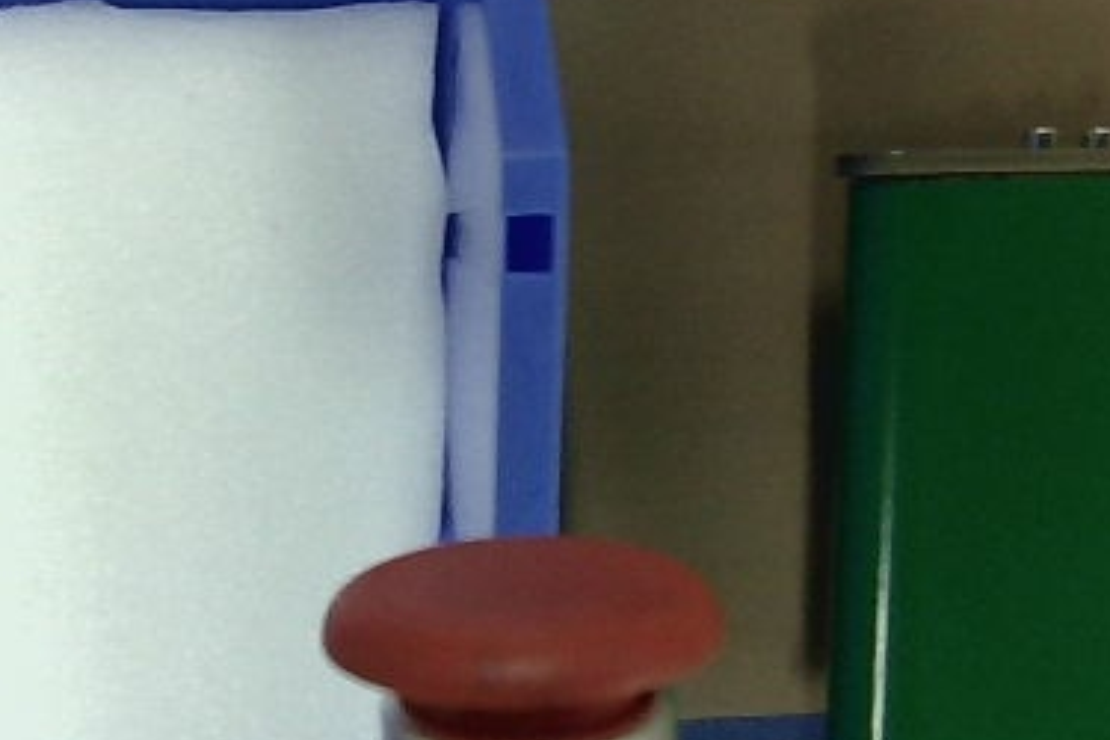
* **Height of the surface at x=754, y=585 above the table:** 0 cm.
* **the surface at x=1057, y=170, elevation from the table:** 7 cm.
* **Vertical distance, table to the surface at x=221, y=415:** 3 cm.
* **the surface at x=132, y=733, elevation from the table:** 3 cm.
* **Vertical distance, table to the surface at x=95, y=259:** 3 cm.
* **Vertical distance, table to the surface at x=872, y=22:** 0 cm.
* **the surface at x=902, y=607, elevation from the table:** 7 cm.
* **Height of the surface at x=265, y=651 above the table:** 3 cm.
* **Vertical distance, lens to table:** 38 cm.
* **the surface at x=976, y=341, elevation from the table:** 7 cm.
